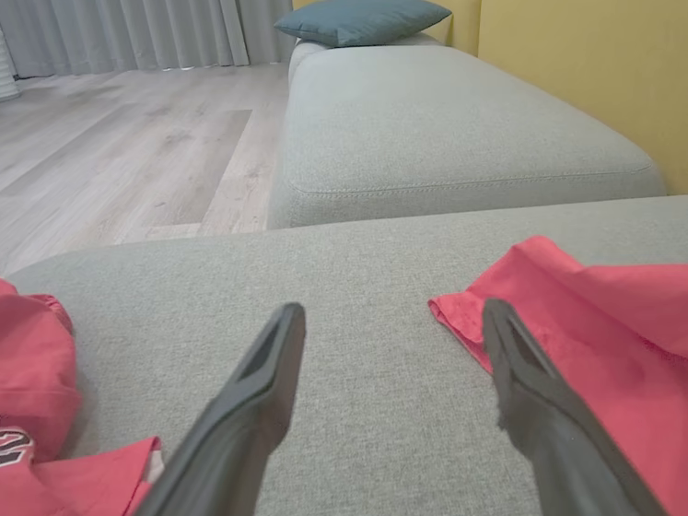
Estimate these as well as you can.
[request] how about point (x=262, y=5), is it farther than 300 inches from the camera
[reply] Nope
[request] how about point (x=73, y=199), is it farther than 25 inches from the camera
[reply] Yep
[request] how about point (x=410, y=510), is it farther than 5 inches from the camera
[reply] Yep
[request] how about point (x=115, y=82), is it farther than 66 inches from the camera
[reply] Yep
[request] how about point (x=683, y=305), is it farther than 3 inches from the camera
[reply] Yep
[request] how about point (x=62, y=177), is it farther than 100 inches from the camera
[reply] Nope
